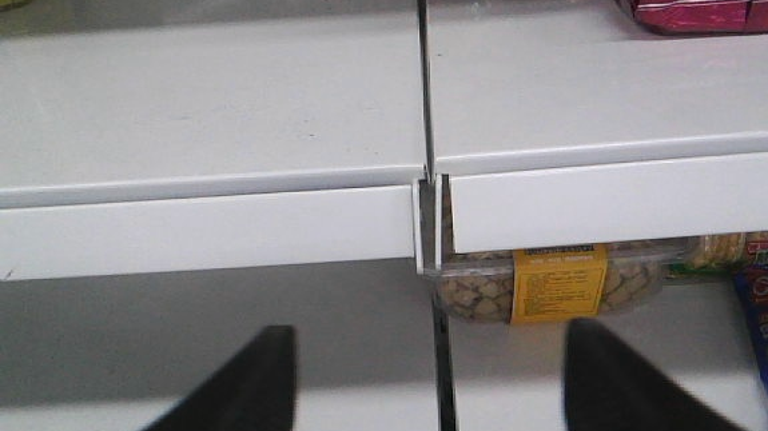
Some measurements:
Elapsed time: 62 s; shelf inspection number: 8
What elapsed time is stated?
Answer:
62 seconds
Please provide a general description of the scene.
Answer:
The photo shows white shelving, largely empty, with a narrow vertical gap between two adjoining sections. A clear plastic container of light brown pieces sits on the lower right shelf, with a few other packages partly visible near the right edge and along the top. Two dark, blurred shapes, apparently the gripper's fingers, intrude at the bottom.
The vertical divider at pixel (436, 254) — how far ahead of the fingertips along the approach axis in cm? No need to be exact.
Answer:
approx. 12 cm
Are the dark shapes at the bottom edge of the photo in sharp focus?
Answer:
No, the dark shapes at the bottom edge are noticeably blurred.
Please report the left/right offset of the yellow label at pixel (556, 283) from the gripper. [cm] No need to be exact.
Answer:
11 cm to the right
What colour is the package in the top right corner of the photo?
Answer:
The package in the top right corner is a deep pinkish red.
